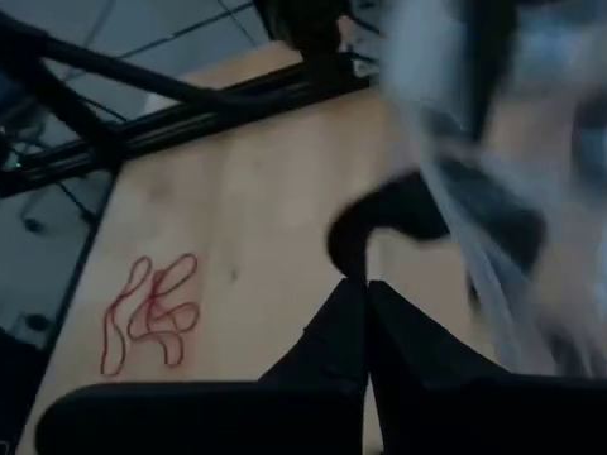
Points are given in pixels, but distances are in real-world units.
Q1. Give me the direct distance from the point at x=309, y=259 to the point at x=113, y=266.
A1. About 280 millimeters.

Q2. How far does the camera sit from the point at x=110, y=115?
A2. About 657 millimeters.

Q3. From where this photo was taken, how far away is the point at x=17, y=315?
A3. About 1754 millimeters.

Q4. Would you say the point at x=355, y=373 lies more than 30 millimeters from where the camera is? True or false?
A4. True.

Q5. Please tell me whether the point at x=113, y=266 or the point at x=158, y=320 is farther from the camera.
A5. The point at x=113, y=266.

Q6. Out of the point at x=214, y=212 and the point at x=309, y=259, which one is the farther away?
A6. The point at x=214, y=212.

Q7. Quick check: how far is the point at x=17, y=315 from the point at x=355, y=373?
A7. About 2105 millimeters.

